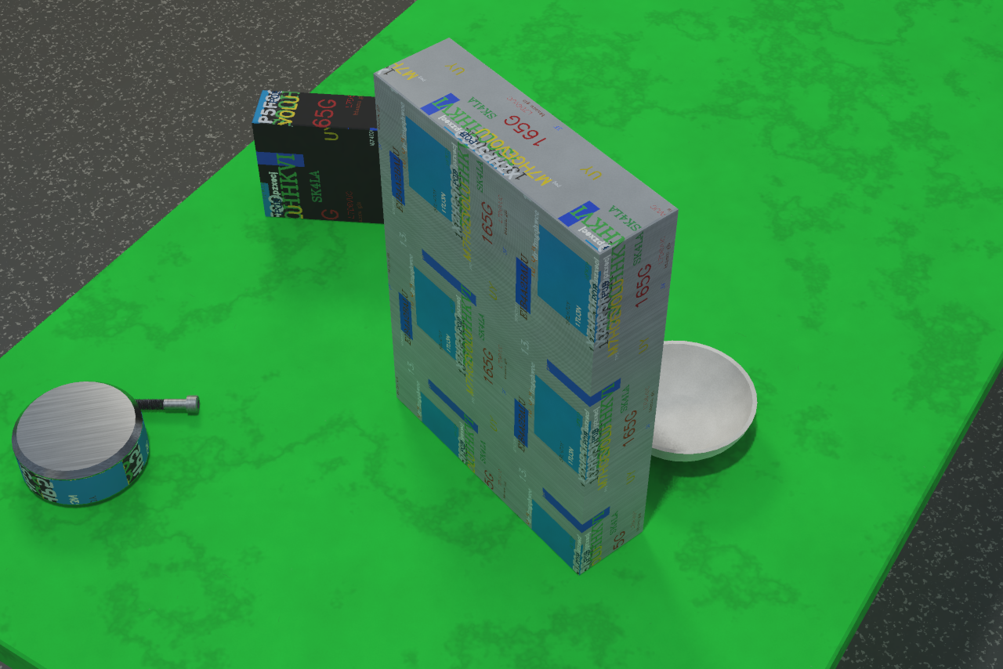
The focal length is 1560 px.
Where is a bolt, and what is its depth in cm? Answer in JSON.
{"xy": [171, 404], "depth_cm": 107.0}
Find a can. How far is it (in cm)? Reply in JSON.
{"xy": [81, 442], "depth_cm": 101.3}
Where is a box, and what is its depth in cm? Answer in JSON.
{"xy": [523, 297], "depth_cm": 86.7}
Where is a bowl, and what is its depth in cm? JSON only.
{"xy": [700, 403], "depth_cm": 107.9}
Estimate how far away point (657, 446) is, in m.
1.015
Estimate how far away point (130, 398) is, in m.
1.042
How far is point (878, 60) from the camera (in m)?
1.358
